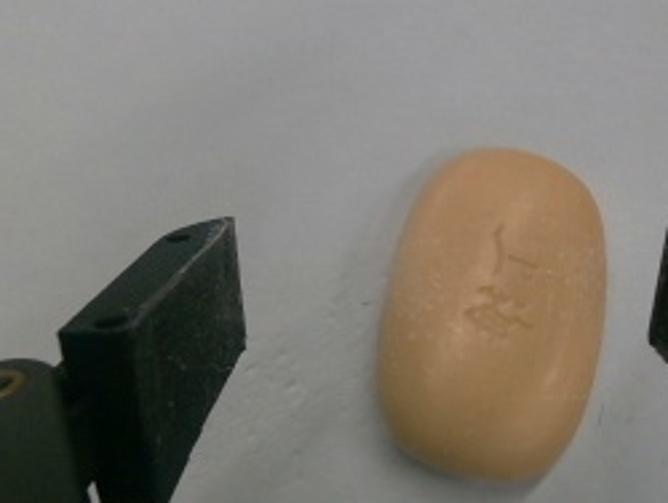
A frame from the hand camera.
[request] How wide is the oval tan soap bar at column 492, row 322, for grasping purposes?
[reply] approximately 5.5 centimetres
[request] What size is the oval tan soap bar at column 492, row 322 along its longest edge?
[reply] approximately 8.7 centimetres
